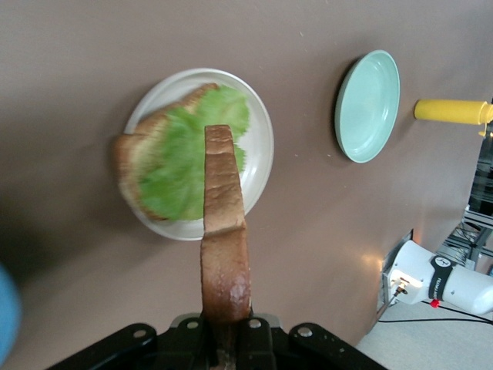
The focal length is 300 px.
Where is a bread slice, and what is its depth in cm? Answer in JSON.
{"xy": [225, 269], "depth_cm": 12.2}
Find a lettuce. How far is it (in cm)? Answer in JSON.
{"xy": [172, 188], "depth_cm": 31.0}
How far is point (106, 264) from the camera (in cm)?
33.3
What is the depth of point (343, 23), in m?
0.48
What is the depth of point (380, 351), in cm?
99.1
